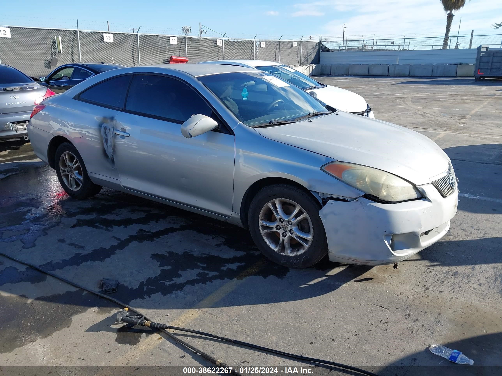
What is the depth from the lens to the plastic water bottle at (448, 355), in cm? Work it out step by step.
Edge pixels: (429, 346), (473, 364)
Real span across the line of sight ≈ 27.9 cm
Span in pixels = sqrt((473 - 429)^2 + (364 - 346)^2) = 48 px
Focal length ≈ 430 px
Depth = focal length * real span / span in pixels = 430 * 27.9 / 48 = 249.9 cm
